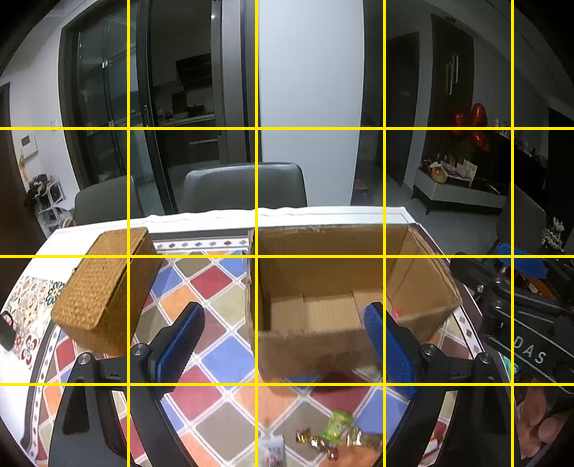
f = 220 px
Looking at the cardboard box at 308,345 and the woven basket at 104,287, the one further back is the woven basket.
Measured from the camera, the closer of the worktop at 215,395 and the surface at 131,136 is the worktop at 215,395.
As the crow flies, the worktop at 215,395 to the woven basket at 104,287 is 24.2cm.
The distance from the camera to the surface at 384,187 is 243.5cm.
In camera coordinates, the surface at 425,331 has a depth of 19.9cm.
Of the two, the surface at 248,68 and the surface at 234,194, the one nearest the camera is the surface at 234,194.
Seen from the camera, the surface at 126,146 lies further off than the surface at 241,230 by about 64.1cm.
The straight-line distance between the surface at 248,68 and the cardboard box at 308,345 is 126.3cm.
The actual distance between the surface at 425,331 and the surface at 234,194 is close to 57.3cm.
